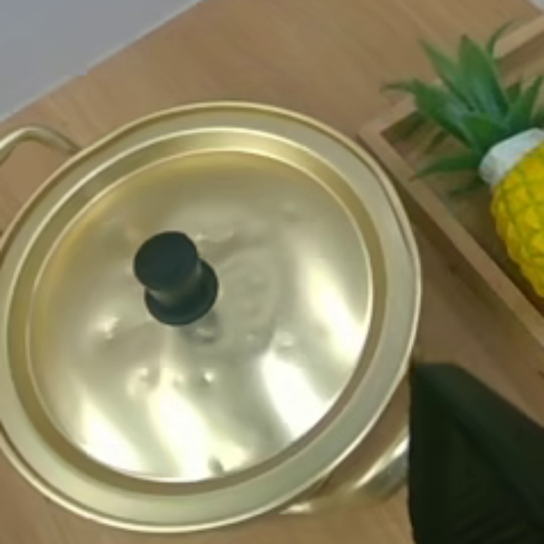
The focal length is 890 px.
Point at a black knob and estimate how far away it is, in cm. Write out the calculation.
Pixel: (179, 282)
Edge pixels: (160, 233), (193, 321)
Size in pixels = √((193 - 160)² + (321 - 233)²) = 94 px
Actual size ≈ 3.4 cm
Depth = focal length × actual size / size in pixels = 890 × 3.4 / 94 = 32.2 cm
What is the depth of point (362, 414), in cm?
28.5
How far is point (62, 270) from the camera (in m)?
0.349
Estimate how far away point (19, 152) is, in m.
0.480
